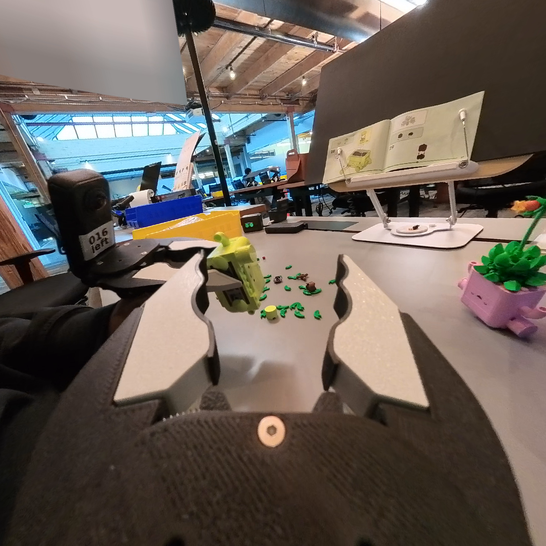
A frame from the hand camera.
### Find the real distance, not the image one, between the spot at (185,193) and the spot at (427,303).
1340 mm

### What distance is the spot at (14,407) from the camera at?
203 mm

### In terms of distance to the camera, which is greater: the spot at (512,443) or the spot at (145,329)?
the spot at (512,443)

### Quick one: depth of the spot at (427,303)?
281 mm

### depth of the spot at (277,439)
52 mm

